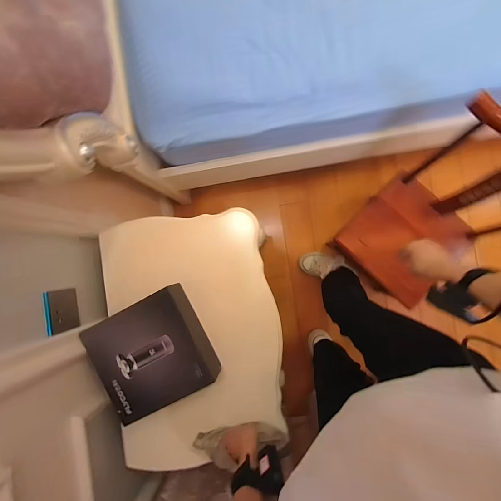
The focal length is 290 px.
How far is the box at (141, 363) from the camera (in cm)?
63.0
